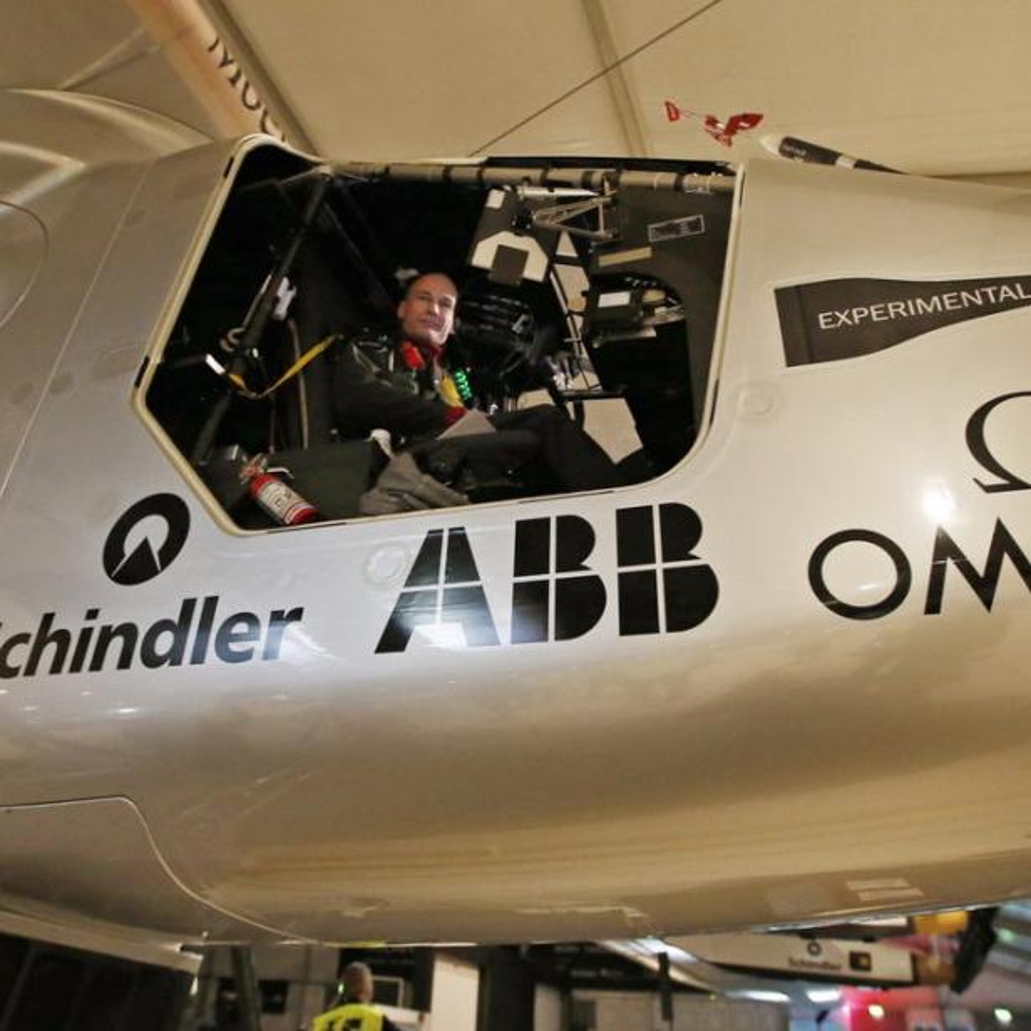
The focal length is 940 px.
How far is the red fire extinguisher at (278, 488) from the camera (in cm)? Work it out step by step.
Edges: (249, 460), (304, 524)
True size ≈ 14.6 cm
Size in pixels = sqrt((304 - 249)^2 + (524 - 460)^2) = 84 px
Distance from the camera = focal length * true size / size in pixels = 940 * 14.6 / 84 = 163.4 cm
